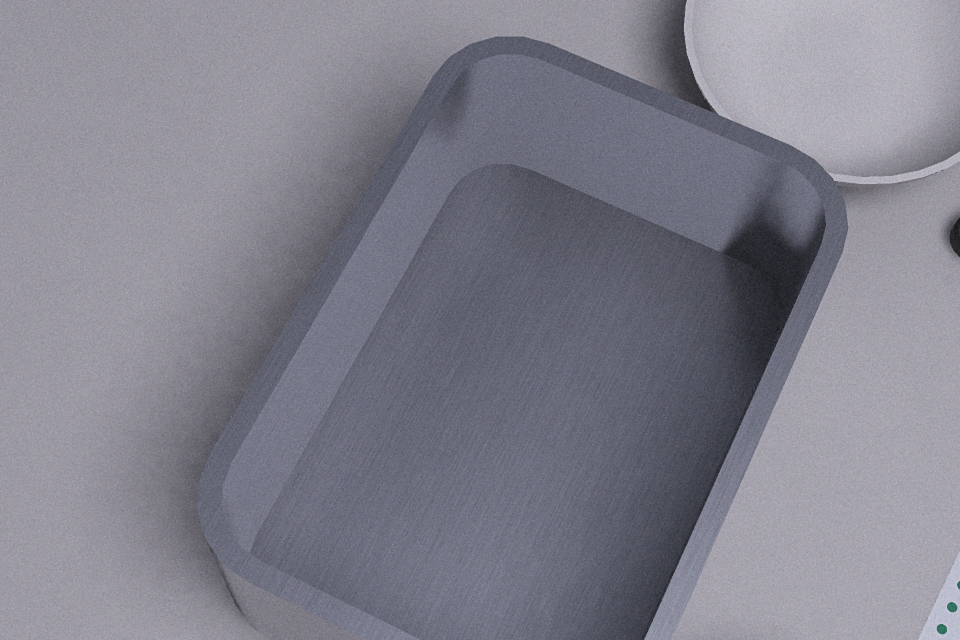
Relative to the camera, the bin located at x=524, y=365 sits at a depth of 0.587 metres.
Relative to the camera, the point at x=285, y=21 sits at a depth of 0.649 metres.
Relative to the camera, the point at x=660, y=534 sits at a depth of 0.562 metres.
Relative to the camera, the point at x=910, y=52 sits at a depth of 0.645 metres.
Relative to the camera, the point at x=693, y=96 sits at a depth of 0.639 metres.
